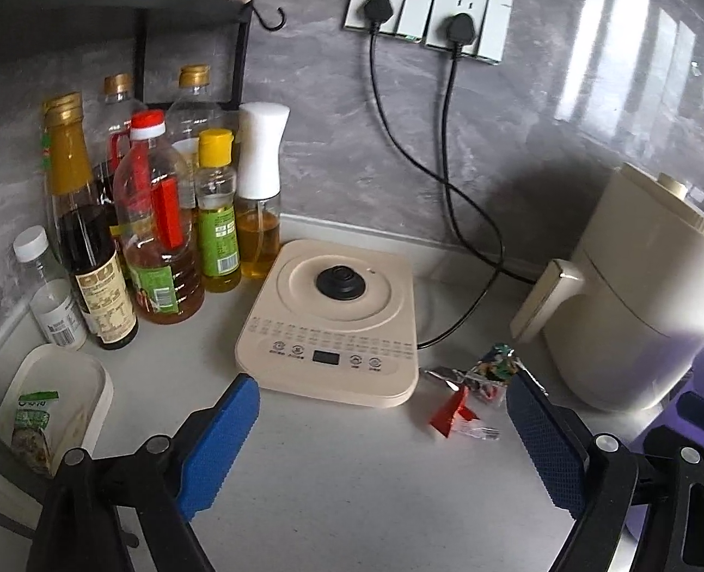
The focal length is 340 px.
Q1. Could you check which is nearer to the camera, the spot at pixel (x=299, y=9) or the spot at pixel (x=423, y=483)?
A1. The spot at pixel (x=423, y=483)

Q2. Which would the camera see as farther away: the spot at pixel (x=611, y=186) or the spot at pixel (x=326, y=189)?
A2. The spot at pixel (x=326, y=189)

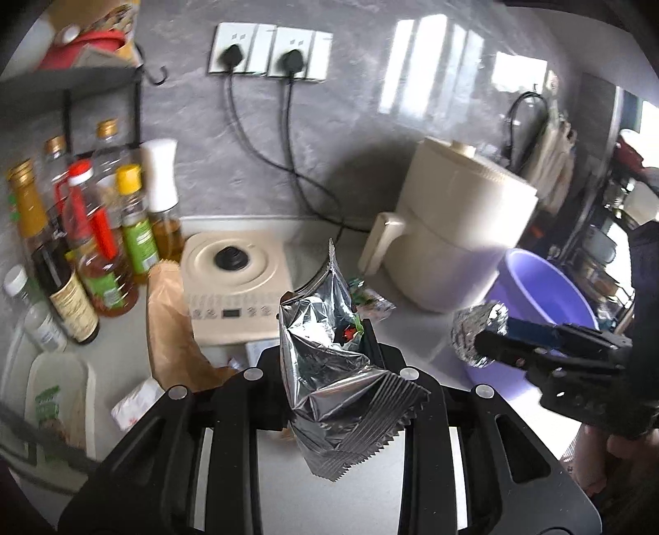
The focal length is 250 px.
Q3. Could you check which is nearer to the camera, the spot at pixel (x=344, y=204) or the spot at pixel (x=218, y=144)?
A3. The spot at pixel (x=218, y=144)

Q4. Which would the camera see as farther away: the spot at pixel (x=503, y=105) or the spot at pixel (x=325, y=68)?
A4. The spot at pixel (x=503, y=105)

